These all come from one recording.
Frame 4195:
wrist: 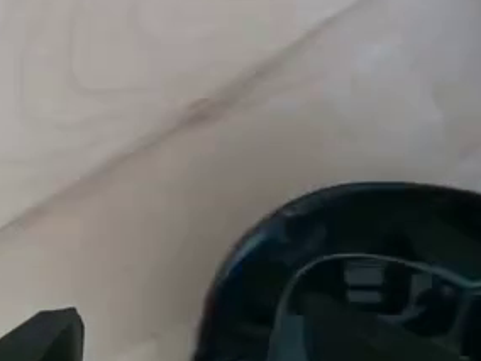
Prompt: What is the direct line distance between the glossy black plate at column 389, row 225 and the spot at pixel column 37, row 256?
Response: 8.6 cm

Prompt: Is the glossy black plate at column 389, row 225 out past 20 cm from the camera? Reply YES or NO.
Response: NO

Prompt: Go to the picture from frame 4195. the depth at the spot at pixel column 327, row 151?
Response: 14.3 cm

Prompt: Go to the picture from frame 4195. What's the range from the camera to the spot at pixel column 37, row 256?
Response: 13.9 cm

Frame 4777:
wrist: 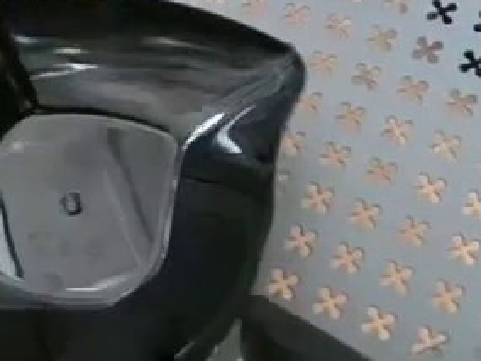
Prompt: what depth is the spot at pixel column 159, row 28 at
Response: 14.6 cm

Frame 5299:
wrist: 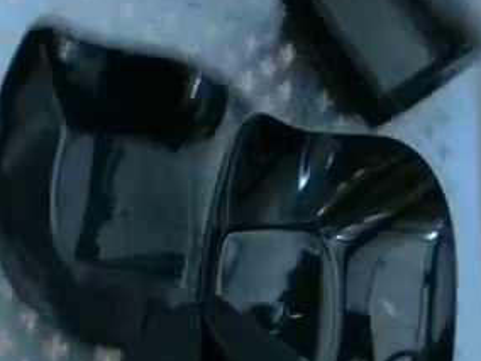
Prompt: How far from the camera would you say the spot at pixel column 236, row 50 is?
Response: 20.9 cm

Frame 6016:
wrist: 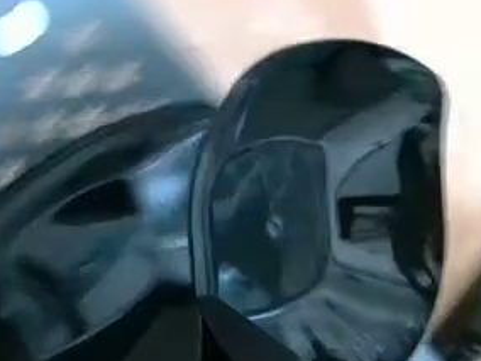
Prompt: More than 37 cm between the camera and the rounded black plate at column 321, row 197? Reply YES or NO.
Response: NO

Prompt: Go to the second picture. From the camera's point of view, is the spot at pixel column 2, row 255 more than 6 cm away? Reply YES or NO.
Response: YES

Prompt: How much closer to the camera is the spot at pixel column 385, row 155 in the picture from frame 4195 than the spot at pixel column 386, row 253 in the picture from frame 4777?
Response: 14.4 cm

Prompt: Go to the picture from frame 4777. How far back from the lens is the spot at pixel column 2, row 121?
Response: 14.8 cm

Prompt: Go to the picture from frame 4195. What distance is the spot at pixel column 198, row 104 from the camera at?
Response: 13.9 cm

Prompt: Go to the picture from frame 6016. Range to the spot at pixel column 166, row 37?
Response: 15.8 cm

